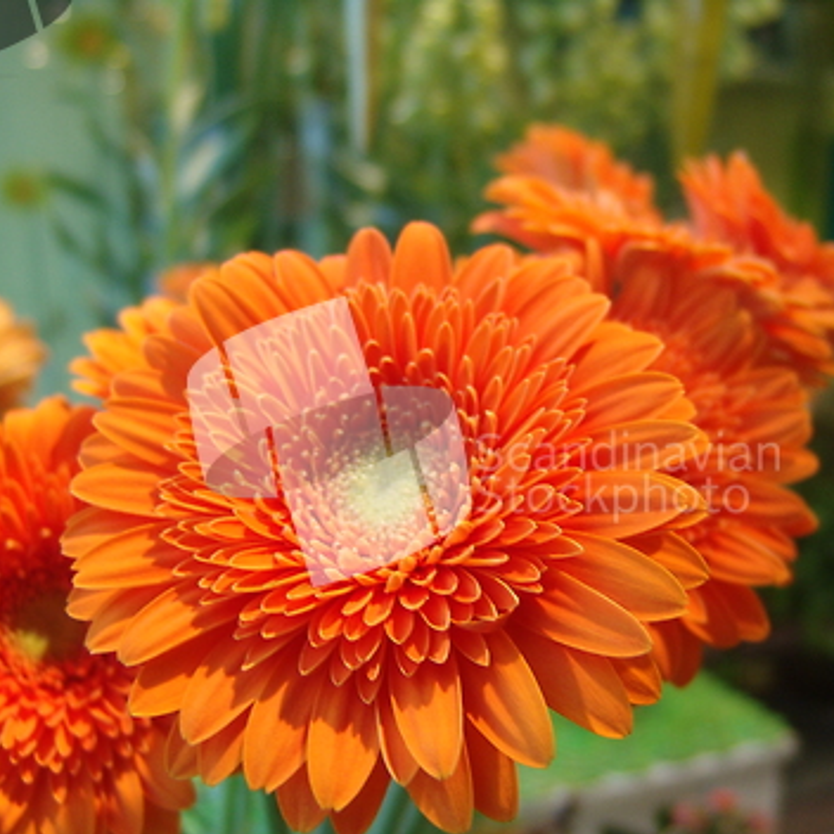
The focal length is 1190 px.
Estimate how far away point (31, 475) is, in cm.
23.3
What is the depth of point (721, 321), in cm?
24.8
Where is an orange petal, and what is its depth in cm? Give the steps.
Location: (508, 704)
Endpoints: (486, 640), (539, 766)
Apparent size = sqrt((539 - 486)^2 + (766 - 640)^2) = 137 px
Real size: about 2.4 cm
Depth = focal length * real size / apparent size = 1190 * 2.4 / 137 = 20.8 cm
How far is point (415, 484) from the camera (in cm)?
22.6
